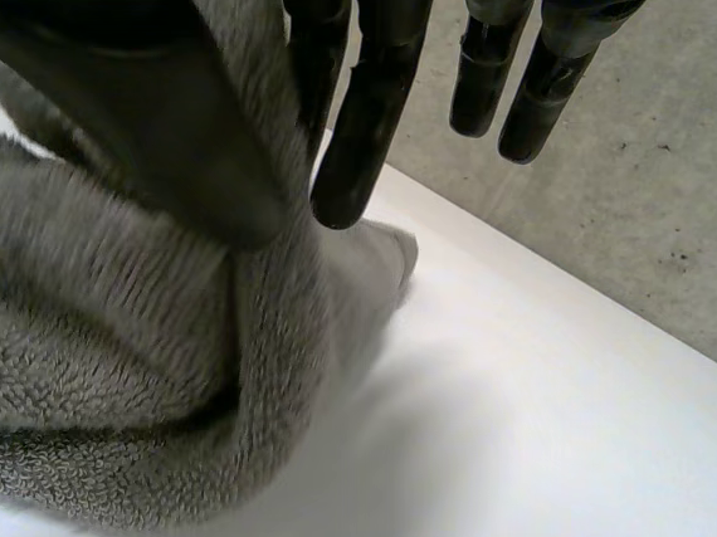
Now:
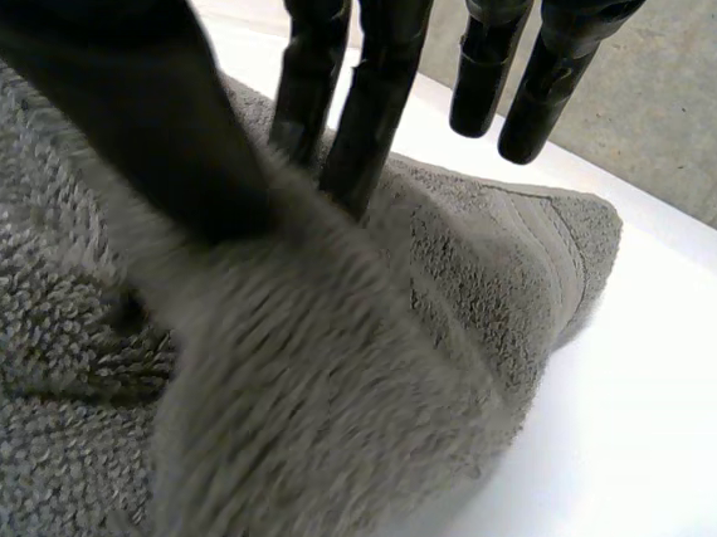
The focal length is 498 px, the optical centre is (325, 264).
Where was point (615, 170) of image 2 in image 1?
[422, 180]
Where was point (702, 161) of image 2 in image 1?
[479, 173]
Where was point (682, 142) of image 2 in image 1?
[465, 159]
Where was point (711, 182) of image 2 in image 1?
[485, 190]
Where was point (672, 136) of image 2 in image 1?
[459, 154]
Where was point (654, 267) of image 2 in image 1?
[437, 254]
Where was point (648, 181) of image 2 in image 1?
[445, 189]
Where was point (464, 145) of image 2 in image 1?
hidden
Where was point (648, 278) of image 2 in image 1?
[431, 262]
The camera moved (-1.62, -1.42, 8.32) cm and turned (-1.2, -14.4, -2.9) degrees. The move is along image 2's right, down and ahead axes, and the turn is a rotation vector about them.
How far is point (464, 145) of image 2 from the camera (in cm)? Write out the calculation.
Match in image 1: hidden, so can't triangulate
Estimated depth ≈ 51.1 cm
